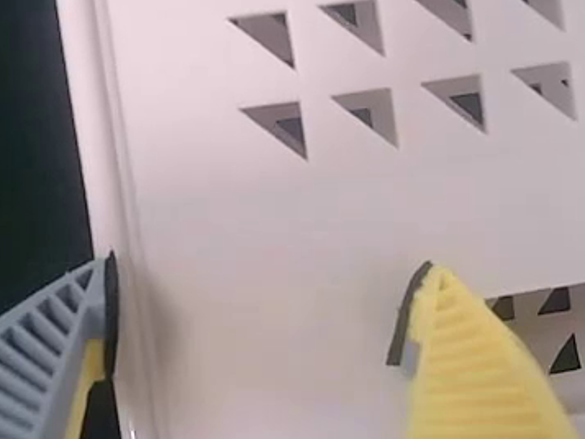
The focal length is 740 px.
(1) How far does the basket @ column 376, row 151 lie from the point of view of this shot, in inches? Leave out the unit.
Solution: 5.8
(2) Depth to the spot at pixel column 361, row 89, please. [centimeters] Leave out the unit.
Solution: 14.6
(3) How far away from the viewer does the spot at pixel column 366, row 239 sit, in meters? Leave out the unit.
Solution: 0.149
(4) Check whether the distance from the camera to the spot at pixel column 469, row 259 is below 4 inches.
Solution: no
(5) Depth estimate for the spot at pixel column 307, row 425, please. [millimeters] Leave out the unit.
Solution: 150
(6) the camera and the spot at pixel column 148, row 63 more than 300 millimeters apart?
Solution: no
